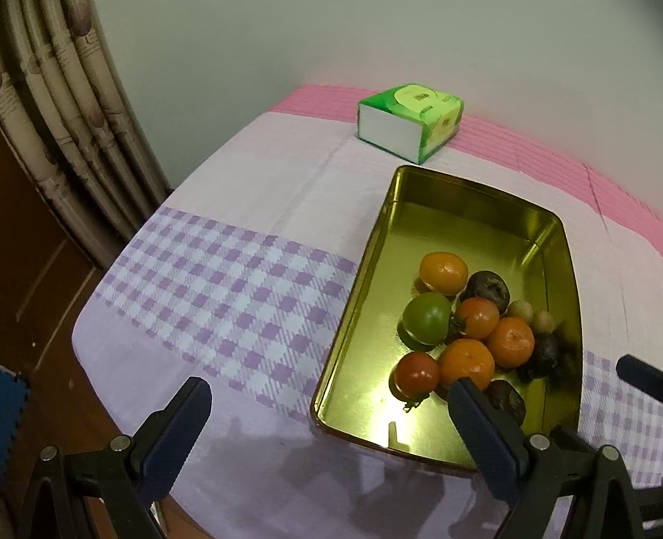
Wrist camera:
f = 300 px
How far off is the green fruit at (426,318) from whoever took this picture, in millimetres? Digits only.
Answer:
193
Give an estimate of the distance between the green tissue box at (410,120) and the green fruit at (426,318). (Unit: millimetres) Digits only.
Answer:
234
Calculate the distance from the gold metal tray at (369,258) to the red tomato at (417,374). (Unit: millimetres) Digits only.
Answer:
85
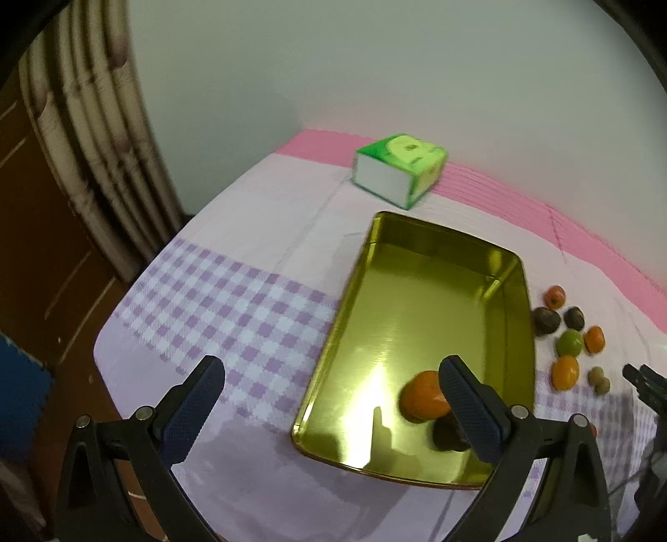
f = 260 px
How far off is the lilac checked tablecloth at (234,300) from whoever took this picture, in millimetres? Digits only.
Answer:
245
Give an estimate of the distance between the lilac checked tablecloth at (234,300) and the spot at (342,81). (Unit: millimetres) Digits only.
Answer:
463
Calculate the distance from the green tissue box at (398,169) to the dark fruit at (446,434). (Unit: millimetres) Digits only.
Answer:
302
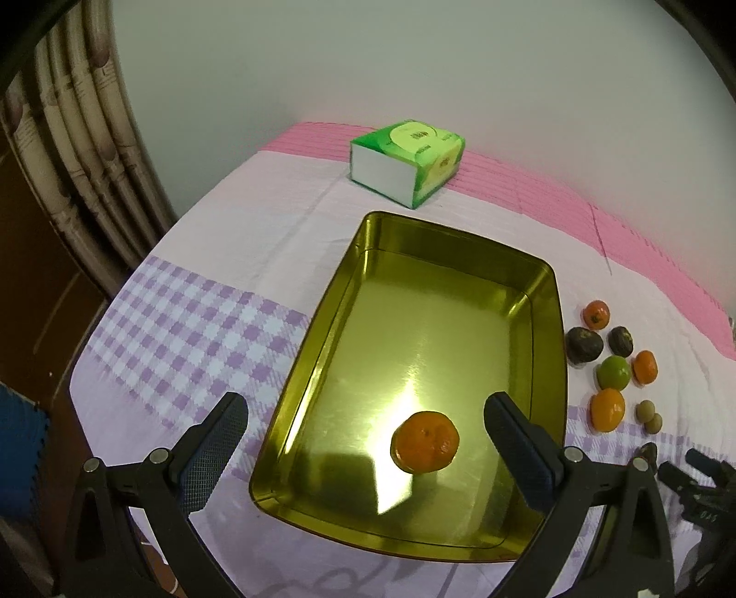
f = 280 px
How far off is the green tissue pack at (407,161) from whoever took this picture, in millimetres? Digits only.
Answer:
267
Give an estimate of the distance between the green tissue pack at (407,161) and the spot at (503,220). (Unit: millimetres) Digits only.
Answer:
144
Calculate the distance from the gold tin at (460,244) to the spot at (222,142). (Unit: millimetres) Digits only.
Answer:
656
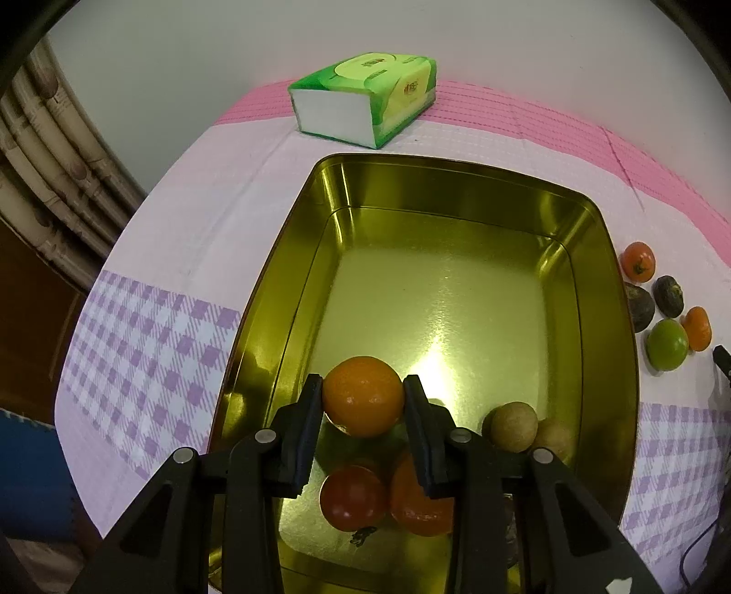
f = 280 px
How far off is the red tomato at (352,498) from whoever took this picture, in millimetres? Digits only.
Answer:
94
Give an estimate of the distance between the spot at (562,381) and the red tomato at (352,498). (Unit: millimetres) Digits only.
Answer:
127
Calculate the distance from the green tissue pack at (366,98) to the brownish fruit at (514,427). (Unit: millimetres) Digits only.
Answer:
239
